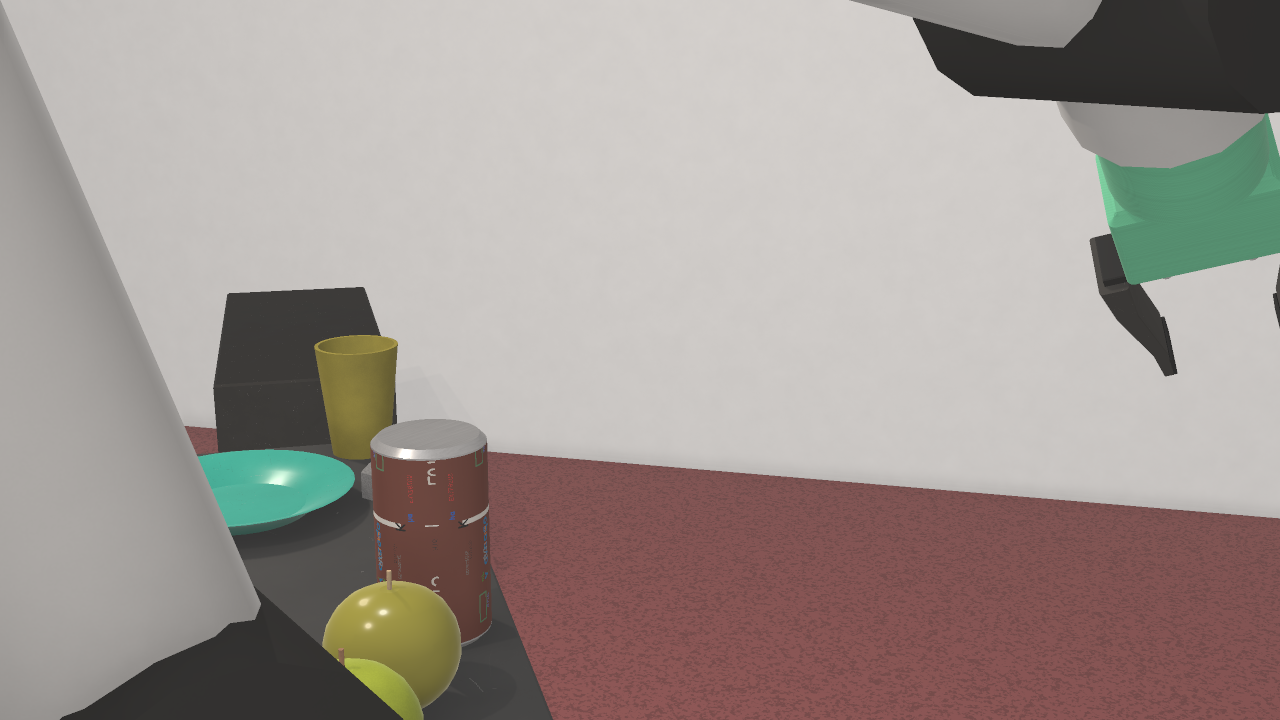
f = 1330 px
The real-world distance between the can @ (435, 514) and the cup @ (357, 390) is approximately thirty-six centimetres.
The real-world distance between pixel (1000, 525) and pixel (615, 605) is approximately one hundred one centimetres.
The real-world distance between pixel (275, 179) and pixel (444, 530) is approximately three hundred ten centimetres.
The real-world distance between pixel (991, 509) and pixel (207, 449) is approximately two hundred eleven centimetres.
